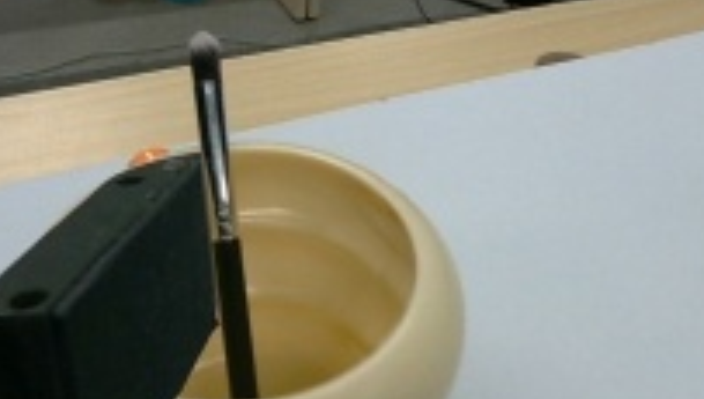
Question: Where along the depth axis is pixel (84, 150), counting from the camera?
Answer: About 39cm from the camera.

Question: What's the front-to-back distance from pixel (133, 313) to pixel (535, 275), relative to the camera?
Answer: 23cm behind.

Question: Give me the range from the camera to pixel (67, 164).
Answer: 38cm, roughly.

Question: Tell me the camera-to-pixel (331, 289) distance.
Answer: Somewhere near 23cm.

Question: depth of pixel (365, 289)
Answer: 23cm, roughly.

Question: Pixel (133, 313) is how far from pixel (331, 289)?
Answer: The distance is about 15cm.

